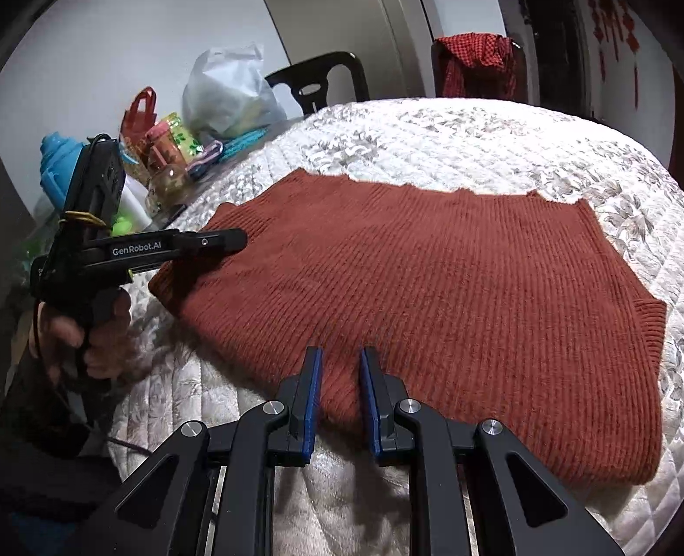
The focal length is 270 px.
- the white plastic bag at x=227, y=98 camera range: 65.3cm
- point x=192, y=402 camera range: 14.4cm
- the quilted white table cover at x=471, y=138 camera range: 29.6cm
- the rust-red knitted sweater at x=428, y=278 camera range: 14.0cm
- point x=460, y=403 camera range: 9.5cm
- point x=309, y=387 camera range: 9.0cm
